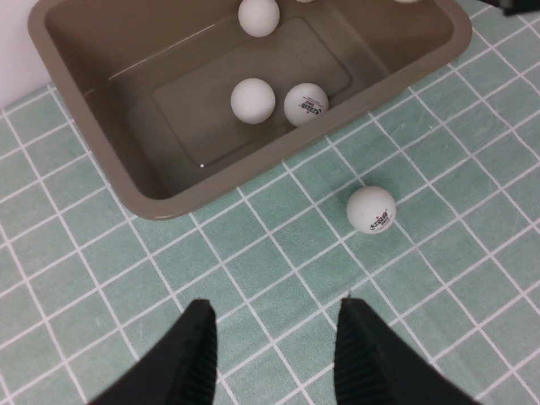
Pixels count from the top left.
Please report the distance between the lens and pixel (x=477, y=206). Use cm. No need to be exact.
around 44cm
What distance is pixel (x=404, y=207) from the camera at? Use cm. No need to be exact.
around 44cm
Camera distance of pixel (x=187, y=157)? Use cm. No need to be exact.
around 47cm
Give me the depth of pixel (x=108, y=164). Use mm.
around 370mm
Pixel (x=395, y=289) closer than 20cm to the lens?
no
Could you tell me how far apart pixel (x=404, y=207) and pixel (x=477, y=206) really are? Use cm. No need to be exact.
around 6cm
